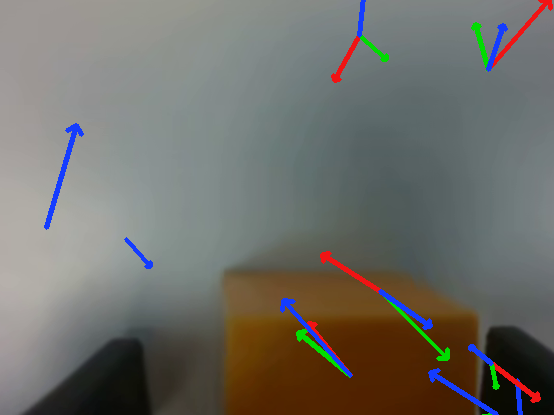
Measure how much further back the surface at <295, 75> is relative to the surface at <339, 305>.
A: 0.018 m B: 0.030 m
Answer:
B
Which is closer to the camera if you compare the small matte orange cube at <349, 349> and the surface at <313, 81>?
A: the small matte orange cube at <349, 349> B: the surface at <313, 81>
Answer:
A
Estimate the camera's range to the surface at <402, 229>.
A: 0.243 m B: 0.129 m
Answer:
B
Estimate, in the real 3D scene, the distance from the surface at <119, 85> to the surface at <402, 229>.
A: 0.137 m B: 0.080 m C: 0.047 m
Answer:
B
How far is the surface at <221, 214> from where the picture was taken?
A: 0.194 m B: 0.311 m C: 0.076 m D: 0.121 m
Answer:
D
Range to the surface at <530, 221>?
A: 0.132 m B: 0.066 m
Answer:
A
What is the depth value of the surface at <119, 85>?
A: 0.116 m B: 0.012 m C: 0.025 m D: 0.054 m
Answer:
A
